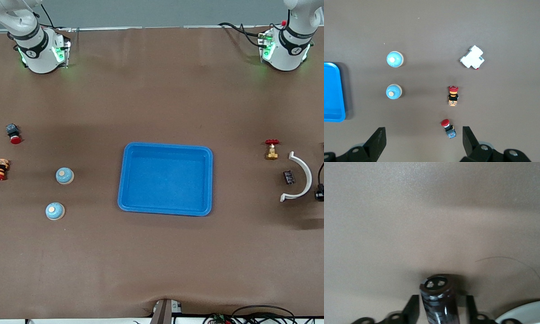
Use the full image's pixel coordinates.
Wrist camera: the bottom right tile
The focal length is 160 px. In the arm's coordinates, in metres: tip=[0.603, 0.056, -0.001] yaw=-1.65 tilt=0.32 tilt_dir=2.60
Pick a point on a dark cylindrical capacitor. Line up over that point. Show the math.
Dark cylindrical capacitor: at (440, 310)
Where the gripper would land: (441, 309)
Error right in the image ≈ 0.005 m
Error up in the image ≈ 0.018 m
Image right, in the arm's axes = (cos(yaw), sin(yaw)) = (cos(-1.65), sin(-1.65)) = (-0.079, -0.997)
Image up, in the arm's axes = (-sin(yaw), cos(yaw)) = (0.997, -0.079)
Move = error right * image right + error up * image up = 0.005 * (-0.079, -0.997) + 0.018 * (0.997, -0.079) = (0.018, -0.006) m
New position = tip + move = (0.603, 0.056) + (0.018, -0.006) = (0.621, 0.050) m
Length of the move = sqrt(0.018^2 + (-0.006)^2) = 0.019 m
Lined up already (within 0.02 m)? 0.019 < 0.02, so yes
